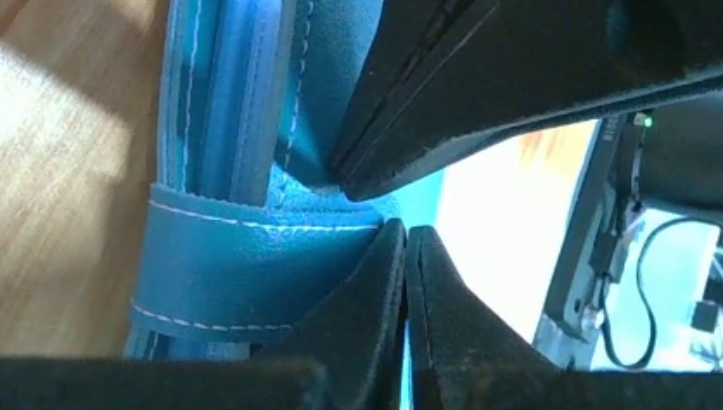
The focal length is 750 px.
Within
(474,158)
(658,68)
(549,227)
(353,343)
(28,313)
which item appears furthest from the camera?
(549,227)

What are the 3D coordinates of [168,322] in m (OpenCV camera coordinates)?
(-0.029, 0.018, 0.118)

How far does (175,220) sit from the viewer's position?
0.377ft

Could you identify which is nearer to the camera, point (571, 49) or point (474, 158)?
point (571, 49)

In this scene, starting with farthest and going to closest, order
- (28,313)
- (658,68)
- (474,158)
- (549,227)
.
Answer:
(549,227)
(474,158)
(28,313)
(658,68)

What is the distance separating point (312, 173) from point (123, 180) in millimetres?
29

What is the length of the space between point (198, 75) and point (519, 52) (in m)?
0.06

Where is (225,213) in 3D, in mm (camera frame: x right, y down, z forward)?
(-20, 1, 115)

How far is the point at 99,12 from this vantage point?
4.02 inches

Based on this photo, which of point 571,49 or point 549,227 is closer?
point 571,49

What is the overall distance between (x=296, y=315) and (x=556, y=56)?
0.214ft

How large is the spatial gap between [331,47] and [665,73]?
7.1 cm

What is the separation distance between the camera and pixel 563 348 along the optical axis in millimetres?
352

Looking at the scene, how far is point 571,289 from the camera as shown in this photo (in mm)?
330

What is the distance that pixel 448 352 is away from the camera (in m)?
0.08

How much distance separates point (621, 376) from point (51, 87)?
8.7 cm

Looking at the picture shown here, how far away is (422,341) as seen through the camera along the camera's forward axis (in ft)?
0.27

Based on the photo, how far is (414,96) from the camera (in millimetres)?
96

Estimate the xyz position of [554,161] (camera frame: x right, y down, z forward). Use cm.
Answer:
(7.5, -1.7, 28.6)

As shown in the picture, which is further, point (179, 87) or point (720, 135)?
point (720, 135)

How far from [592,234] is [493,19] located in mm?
279

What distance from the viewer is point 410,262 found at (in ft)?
0.40

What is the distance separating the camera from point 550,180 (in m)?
0.29
